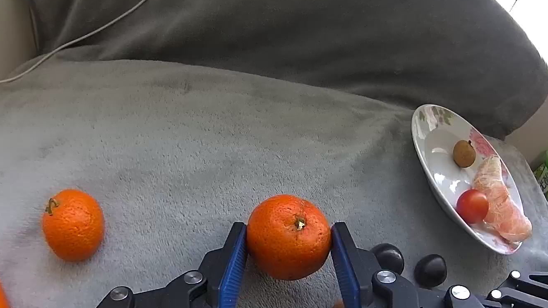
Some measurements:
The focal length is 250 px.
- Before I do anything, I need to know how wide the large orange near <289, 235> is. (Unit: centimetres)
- 3.7 cm.
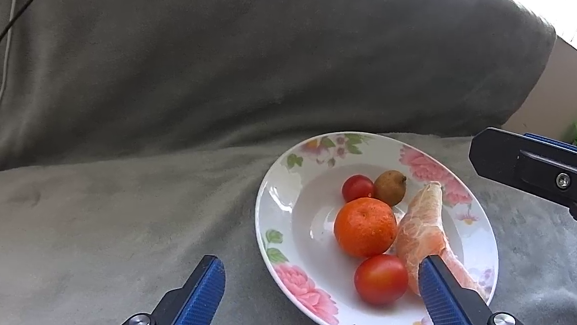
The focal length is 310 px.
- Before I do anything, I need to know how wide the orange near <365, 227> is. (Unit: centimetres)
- 4.0 cm.
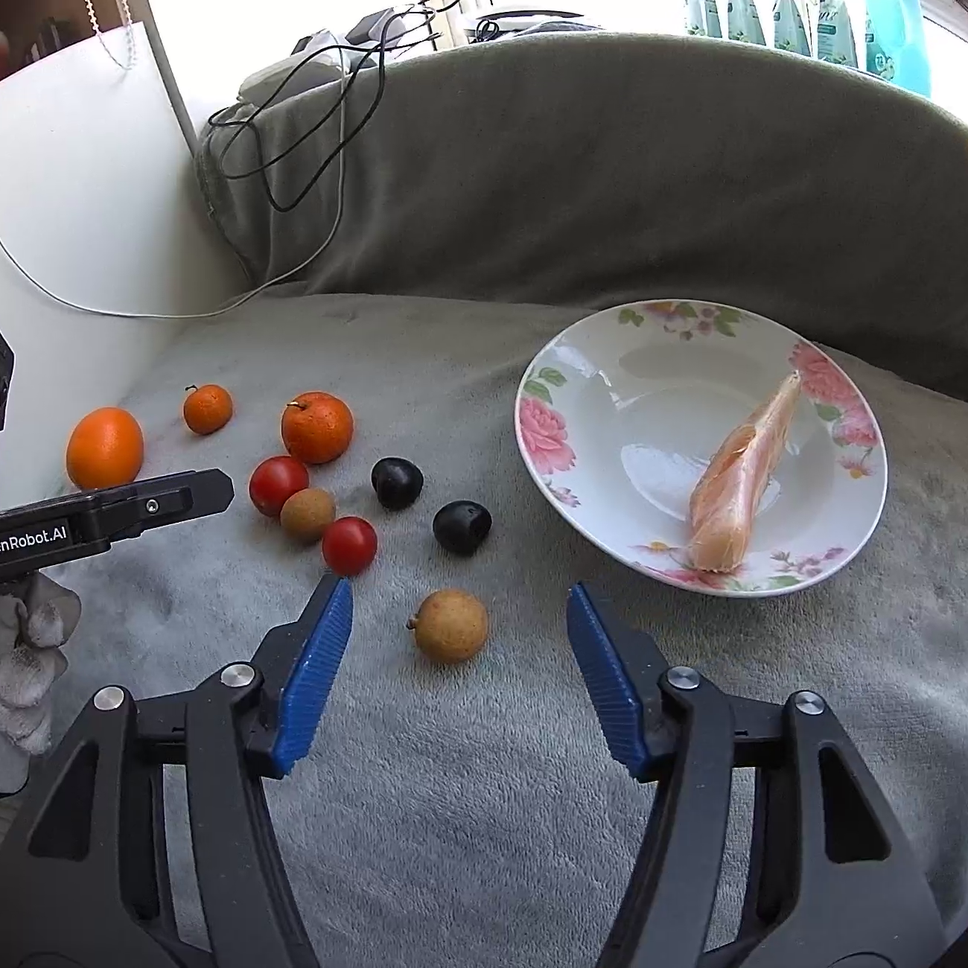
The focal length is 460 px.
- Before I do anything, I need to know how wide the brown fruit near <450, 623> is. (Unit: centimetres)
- 2.7 cm.
